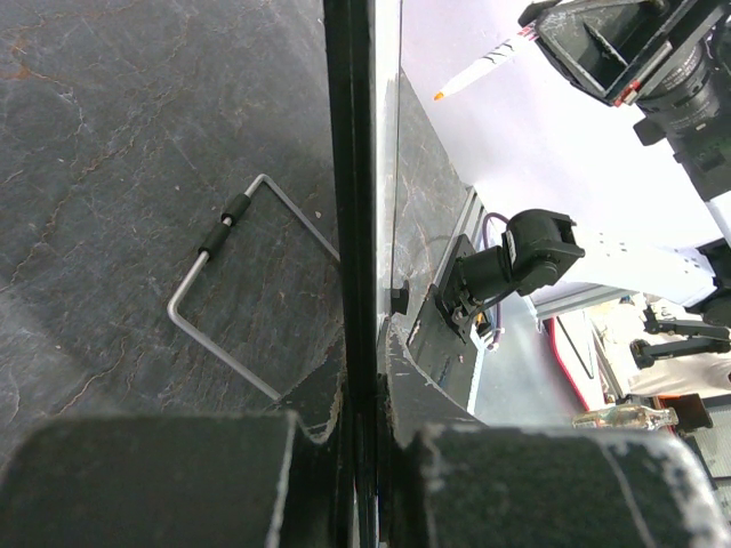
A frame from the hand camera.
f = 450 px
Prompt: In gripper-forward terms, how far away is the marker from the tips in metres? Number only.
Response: 0.225

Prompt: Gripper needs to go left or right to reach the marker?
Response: right

